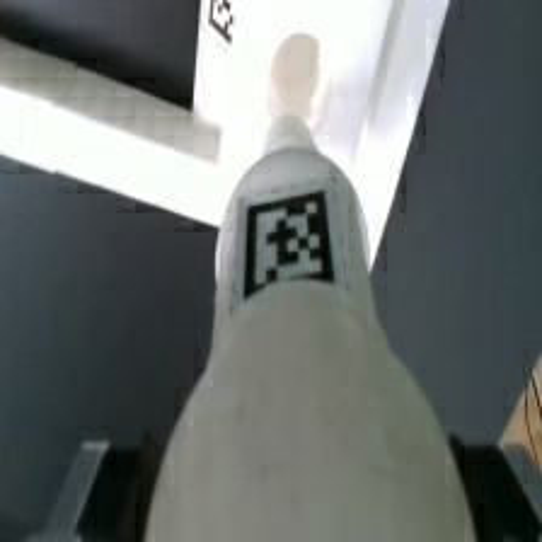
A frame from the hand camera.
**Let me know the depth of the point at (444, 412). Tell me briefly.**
The depth is 304 mm.

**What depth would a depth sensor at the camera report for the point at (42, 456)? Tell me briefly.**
293 mm from the camera.

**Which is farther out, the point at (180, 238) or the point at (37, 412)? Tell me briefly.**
The point at (37, 412) is the farther one.

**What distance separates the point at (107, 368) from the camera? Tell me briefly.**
Close to 269 mm.

